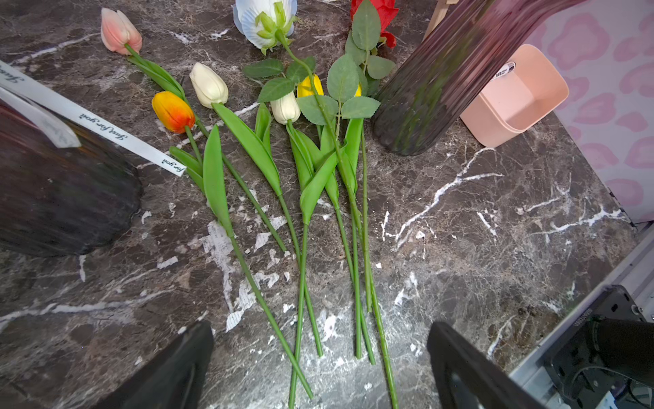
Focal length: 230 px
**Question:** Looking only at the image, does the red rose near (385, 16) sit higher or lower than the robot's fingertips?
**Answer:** Higher

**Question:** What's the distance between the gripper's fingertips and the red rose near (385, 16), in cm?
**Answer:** Roughly 40.2 centimeters

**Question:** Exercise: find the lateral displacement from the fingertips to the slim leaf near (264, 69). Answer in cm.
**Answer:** Left: 7.0 centimeters

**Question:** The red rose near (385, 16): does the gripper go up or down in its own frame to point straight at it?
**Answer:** Up

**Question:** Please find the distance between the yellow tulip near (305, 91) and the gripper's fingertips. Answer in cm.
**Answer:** Roughly 26.3 centimeters

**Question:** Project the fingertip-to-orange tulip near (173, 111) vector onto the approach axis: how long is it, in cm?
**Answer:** Roughly 19.5 centimeters

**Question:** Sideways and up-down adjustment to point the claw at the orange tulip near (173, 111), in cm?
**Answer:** Left: 15.4 centimeters, then up: 6.0 centimeters

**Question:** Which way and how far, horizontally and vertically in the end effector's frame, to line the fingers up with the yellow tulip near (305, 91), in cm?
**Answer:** Left: 1.8 centimeters, then up: 7.6 centimeters

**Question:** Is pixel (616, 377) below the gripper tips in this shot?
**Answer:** Yes

